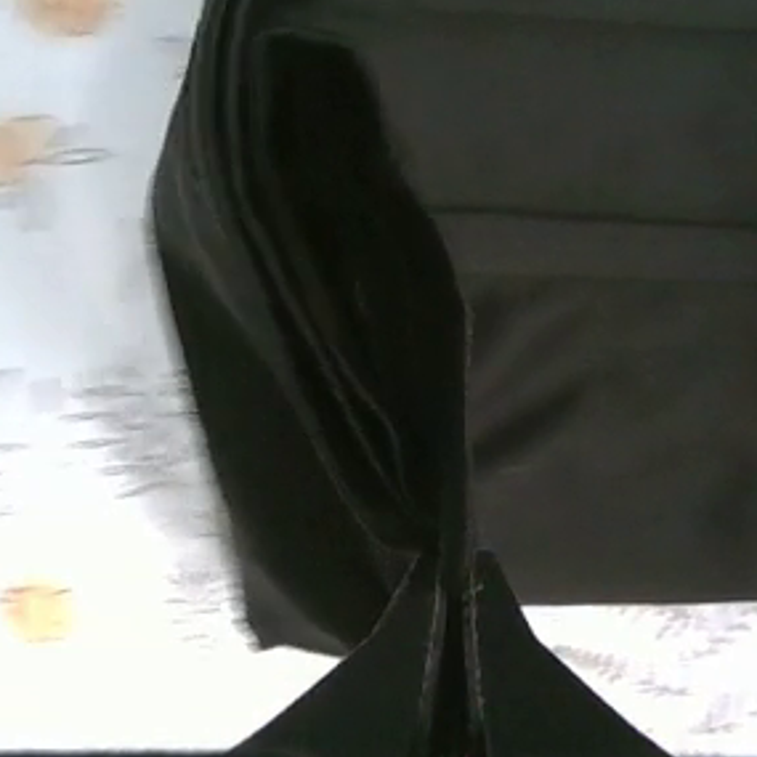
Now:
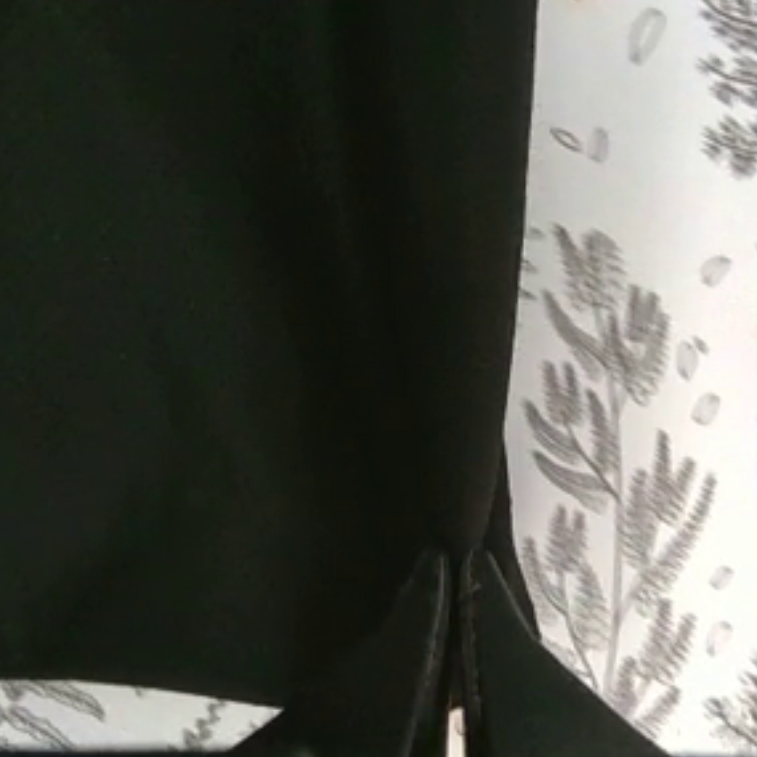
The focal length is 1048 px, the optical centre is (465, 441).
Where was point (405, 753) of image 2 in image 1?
on the gripper
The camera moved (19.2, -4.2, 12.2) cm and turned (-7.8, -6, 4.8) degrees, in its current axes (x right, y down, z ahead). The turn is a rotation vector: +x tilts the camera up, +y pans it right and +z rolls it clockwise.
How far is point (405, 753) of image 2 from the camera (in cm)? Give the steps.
Same point in image 1: it moves with the camera, so can't triangulate
Depth by eye ≈ 8.0 cm
